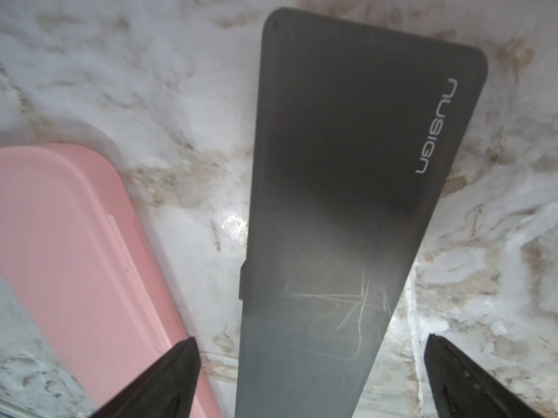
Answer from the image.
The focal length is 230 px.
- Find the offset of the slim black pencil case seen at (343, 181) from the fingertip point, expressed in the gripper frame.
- 1.1 cm to the right, 6.1 cm up, 1.8 cm forward
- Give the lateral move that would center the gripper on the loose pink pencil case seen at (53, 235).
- 12.5 cm to the left
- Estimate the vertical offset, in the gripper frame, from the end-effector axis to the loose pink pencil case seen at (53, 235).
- 3.0 cm up
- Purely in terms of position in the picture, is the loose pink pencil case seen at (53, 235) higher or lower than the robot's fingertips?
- higher
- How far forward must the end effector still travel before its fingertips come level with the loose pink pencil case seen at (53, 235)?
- approx. 3.5 cm
